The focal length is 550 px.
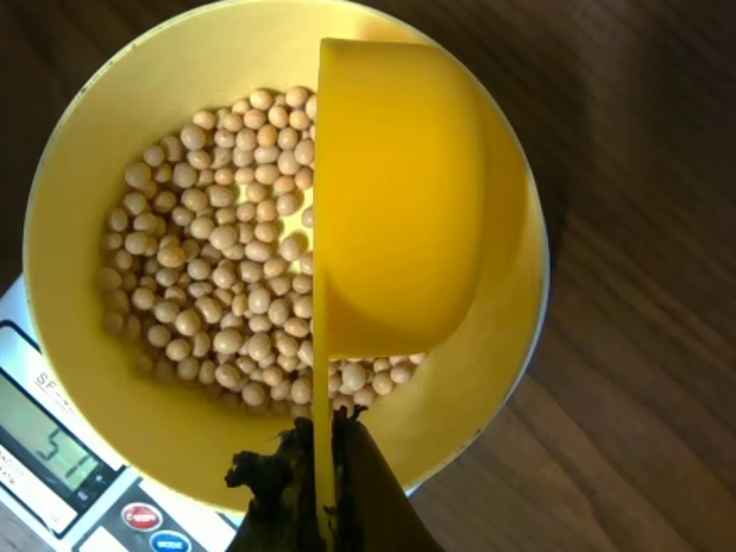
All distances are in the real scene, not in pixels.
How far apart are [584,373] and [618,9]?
133 millimetres

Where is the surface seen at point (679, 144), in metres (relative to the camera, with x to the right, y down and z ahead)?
(0.112, -0.048, 0.211)

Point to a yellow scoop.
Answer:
(403, 210)

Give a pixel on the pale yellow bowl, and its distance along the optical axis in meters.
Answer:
(112, 193), 0.155 meters

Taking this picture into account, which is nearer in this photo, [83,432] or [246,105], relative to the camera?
[246,105]

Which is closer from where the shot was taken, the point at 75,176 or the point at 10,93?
the point at 75,176

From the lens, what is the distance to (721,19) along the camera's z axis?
20.9 cm

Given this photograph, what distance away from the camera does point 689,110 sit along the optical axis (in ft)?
0.69

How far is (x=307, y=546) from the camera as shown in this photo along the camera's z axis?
63 millimetres

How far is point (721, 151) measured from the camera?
21.2cm

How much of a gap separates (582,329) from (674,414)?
4.8 centimetres

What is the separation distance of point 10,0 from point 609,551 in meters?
0.31

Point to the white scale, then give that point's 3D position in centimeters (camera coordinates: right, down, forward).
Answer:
(10, 417), at (-13.1, 5.2, 18.8)

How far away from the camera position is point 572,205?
0.690 feet

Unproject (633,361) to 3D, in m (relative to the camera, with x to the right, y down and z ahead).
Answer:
(0.098, 0.032, 0.216)

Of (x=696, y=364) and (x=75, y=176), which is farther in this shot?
(x=696, y=364)

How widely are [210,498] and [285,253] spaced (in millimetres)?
75

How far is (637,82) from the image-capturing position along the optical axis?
20.9 centimetres

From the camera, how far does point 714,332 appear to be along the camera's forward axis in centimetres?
21.7

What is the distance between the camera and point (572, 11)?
205 millimetres
